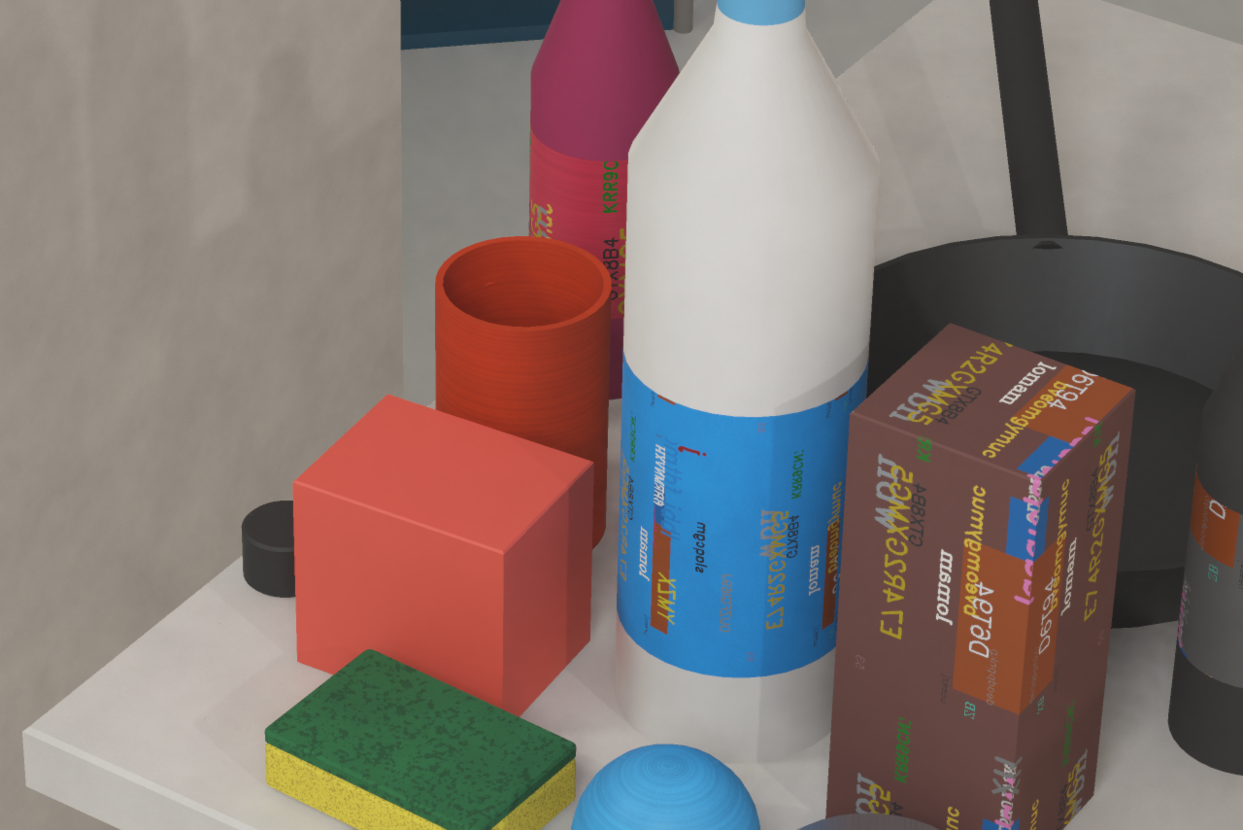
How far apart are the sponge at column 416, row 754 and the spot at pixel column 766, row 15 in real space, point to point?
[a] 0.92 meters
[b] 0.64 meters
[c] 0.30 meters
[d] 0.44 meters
c
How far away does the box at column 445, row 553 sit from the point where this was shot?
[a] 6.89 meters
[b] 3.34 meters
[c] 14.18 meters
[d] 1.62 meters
d
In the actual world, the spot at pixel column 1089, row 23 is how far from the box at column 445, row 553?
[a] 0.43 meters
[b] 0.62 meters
b
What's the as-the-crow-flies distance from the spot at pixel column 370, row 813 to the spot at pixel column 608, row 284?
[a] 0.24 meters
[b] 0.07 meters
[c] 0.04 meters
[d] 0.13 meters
a
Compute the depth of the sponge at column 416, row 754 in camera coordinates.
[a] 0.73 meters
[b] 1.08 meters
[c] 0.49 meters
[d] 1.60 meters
d
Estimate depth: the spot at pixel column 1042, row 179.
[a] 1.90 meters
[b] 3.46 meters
a
